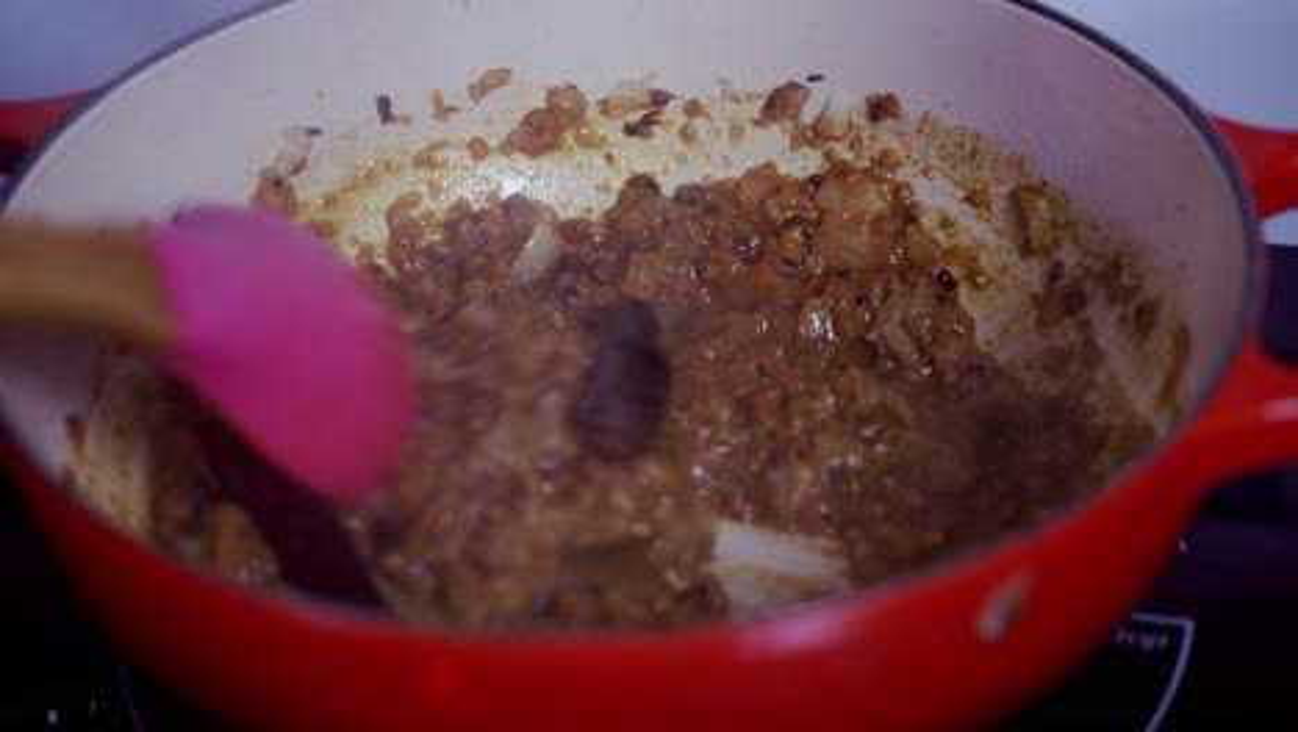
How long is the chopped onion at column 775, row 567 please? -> 2.9 cm
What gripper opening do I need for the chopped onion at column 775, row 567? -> 1.6 cm
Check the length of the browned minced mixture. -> 21.9 cm
